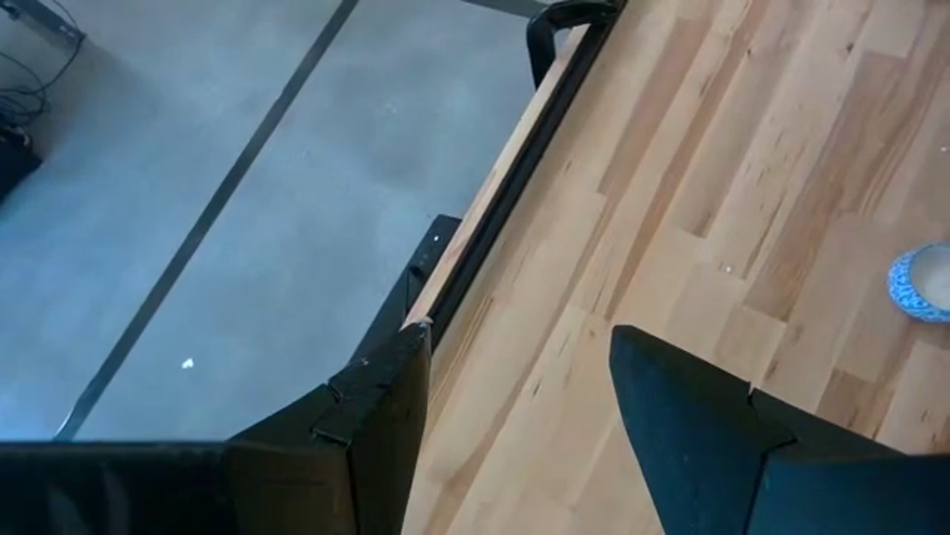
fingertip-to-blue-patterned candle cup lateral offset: 13.3 in to the right.
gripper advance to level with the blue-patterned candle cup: 10.1 in.
